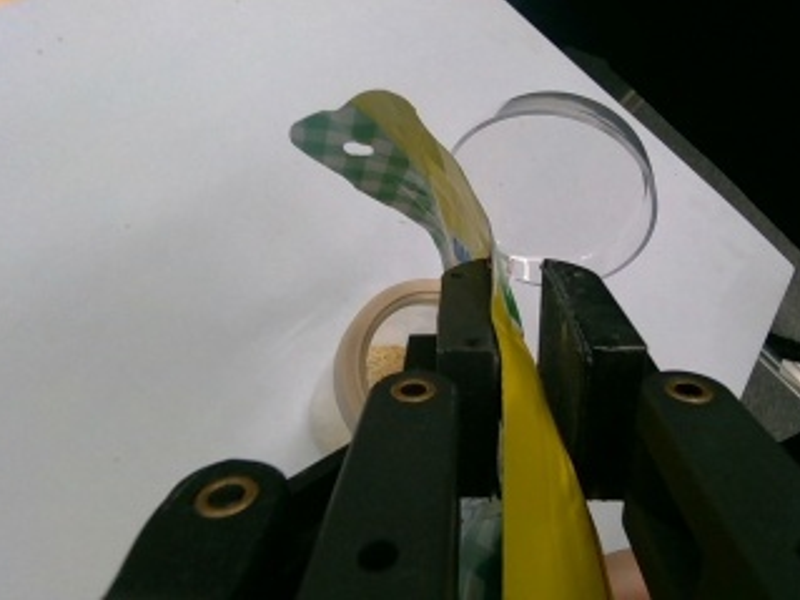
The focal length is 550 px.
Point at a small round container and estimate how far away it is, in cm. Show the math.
Location: (552, 159)
Edge pixels: (523, 97), (606, 273)
Size in pixels = √((606 - 523)² + (273 - 97)²) = 195 px
True size ≈ 7.4 cm
Distance from the camera = focal length · true size / size in pixels = 550 · 7.4 / 195 = 20.9 cm
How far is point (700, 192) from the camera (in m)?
0.461
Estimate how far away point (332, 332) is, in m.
0.303
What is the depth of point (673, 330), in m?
0.394
